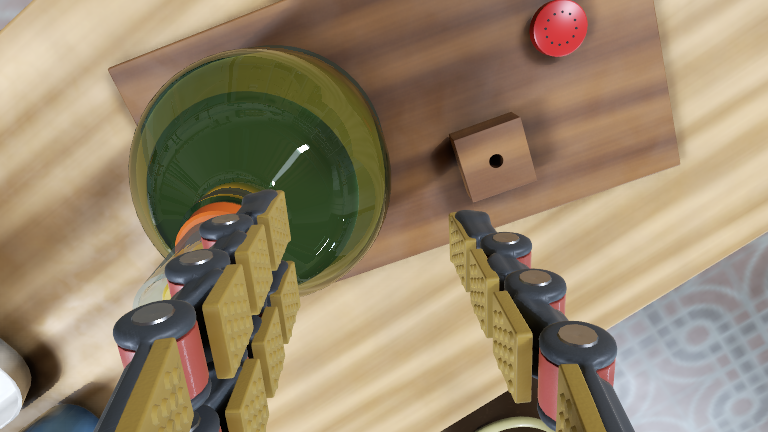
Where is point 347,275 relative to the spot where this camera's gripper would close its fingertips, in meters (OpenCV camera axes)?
(-0.033, 0.043, 0.363)

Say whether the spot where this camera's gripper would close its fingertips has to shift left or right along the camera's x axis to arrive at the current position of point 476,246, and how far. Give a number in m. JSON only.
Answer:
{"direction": "right", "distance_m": 0.032}

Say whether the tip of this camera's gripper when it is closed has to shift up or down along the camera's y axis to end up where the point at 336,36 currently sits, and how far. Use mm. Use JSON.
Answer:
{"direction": "up", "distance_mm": 169}

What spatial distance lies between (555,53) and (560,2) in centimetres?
4.0

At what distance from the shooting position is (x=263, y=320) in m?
0.15

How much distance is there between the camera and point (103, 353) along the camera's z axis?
565mm

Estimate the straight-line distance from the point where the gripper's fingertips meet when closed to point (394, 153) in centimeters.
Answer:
33.1

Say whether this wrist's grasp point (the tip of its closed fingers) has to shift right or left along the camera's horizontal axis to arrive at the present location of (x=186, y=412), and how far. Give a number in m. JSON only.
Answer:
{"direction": "left", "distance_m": 0.031}

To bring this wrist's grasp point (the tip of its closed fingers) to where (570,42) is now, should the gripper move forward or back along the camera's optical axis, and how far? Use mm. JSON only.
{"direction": "forward", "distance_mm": 283}

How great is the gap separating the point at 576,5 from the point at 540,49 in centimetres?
4.4

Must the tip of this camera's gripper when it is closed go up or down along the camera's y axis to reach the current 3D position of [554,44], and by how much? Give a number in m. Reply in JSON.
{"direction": "up", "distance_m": 0.161}

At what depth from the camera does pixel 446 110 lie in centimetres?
47.9

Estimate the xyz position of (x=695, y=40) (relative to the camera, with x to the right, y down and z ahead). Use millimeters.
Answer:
(279, -157, 478)

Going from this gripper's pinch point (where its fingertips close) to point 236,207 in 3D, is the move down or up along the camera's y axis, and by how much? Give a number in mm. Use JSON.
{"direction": "up", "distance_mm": 21}

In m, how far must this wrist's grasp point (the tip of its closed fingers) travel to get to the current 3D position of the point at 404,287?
0.39

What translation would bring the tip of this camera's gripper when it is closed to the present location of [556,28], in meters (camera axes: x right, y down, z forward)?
(0.148, -0.173, 0.278)

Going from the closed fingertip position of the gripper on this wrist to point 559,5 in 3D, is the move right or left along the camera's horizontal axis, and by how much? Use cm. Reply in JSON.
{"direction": "right", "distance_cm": 14.9}

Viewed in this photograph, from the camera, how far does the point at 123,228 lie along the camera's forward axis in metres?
0.52

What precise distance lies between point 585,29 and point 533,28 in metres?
0.04

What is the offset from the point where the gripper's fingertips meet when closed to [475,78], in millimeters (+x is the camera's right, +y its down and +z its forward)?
(85, -138, 303)
